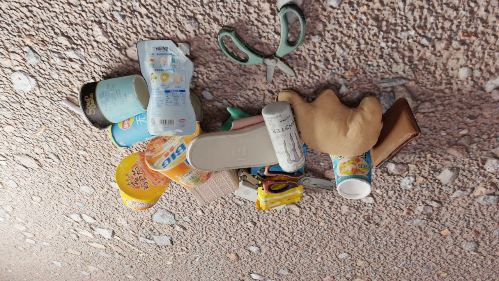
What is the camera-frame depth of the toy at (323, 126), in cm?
74.4
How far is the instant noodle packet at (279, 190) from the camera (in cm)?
93.1
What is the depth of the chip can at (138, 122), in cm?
80.3
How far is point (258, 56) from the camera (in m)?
0.651
